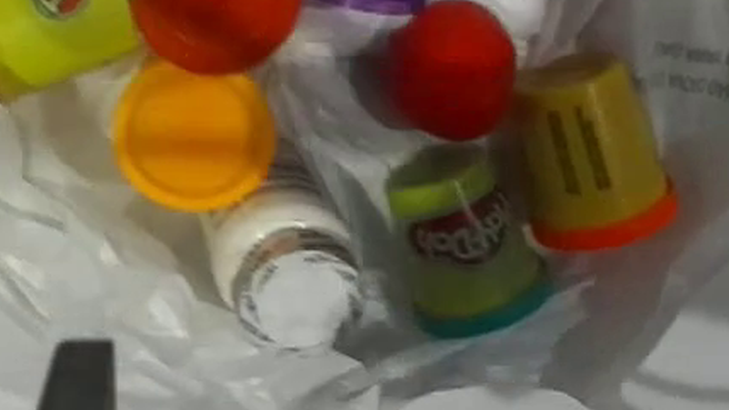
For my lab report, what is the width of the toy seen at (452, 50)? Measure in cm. 4.3 centimetres
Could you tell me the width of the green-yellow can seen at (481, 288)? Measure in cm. 4.1 centimetres
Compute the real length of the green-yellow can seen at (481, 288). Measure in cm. 6.7 centimetres
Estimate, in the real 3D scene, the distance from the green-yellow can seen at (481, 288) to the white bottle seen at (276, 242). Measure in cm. 9.1 centimetres
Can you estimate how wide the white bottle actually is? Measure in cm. 4.5 centimetres
